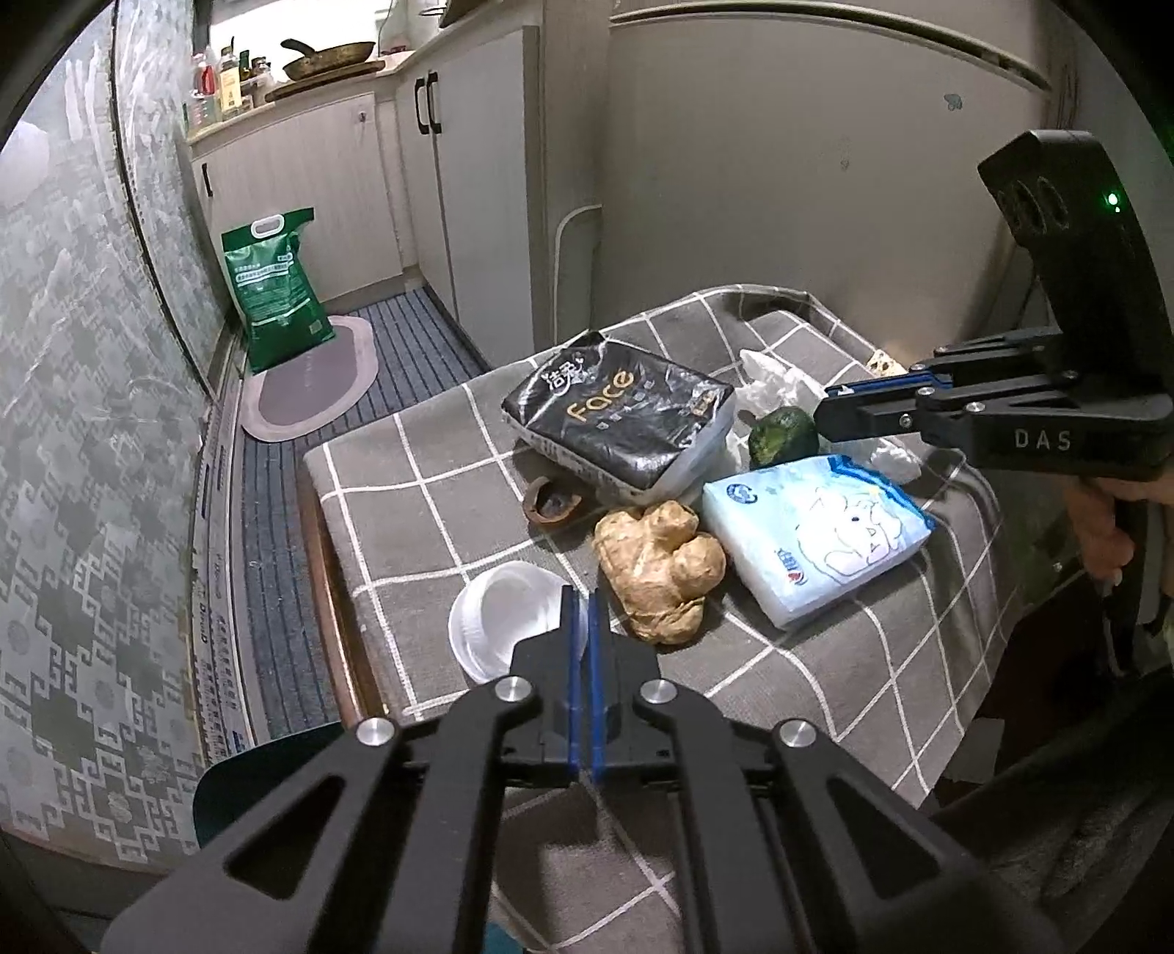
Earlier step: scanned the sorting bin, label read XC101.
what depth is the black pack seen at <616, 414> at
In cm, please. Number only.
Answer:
15.6
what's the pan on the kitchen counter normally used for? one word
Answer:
Cooking
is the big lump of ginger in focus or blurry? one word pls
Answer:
Focused
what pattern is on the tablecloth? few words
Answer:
White grid lines on grey
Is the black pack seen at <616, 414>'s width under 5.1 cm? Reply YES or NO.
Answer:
NO
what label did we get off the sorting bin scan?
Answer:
The sorting bin label read XC101.
